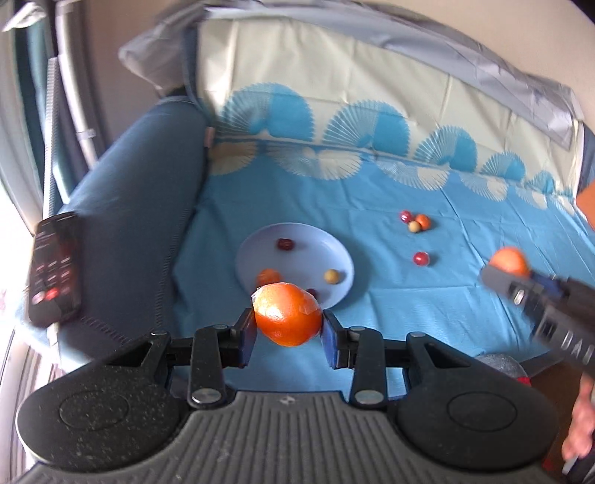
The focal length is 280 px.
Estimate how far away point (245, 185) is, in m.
0.654
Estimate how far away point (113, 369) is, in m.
0.063
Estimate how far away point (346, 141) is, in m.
0.747
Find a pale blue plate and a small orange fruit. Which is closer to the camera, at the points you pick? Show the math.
Pale blue plate: at (317, 251), depth ≈ 52.2 cm
Small orange fruit: at (288, 315), depth ≈ 13.5 cm
Comparison: 13.5 < 52.2
Closer: small orange fruit
